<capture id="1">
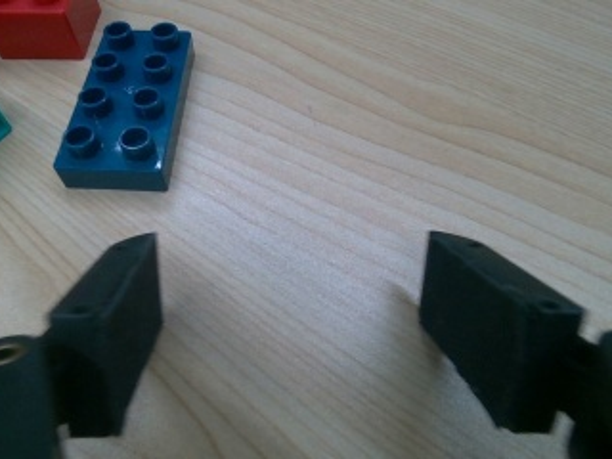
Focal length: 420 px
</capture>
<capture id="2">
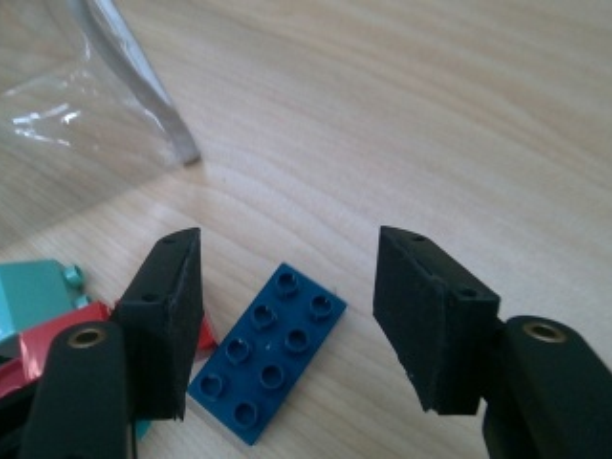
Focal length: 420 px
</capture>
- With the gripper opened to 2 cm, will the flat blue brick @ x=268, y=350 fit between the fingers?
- no
